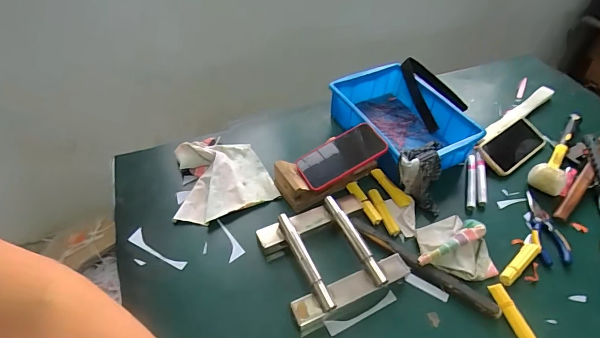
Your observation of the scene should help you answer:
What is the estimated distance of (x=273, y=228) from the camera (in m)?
0.622

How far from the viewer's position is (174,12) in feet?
3.921

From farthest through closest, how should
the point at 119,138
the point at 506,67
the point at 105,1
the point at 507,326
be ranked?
the point at 119,138, the point at 105,1, the point at 506,67, the point at 507,326

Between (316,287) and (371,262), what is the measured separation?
0.307ft

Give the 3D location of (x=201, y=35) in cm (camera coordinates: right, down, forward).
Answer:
(-35.4, -47.8, 129.6)

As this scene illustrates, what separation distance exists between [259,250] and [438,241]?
12.16 inches

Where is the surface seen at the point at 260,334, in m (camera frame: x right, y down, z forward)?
(-0.060, 0.248, 0.543)

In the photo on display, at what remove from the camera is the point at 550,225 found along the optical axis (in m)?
0.655

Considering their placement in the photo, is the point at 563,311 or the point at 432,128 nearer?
the point at 563,311

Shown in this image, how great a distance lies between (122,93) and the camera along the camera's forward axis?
1.364 m

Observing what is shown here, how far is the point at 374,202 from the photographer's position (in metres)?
0.675

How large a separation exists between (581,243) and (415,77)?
0.452 meters

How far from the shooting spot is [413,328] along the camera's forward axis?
1.786ft

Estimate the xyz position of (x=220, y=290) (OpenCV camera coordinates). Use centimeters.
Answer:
(-12.8, 19.5, 58.2)

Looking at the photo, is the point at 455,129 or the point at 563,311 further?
the point at 455,129

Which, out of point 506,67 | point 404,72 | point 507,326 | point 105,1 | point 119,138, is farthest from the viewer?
point 119,138

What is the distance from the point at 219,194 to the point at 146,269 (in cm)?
17.4

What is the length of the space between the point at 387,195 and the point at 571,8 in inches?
58.77

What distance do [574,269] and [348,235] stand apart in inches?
14.98

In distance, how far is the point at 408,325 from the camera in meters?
0.547

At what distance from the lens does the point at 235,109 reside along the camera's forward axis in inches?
59.65

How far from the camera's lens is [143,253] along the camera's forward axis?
60.9 centimetres

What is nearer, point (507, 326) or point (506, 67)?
point (507, 326)
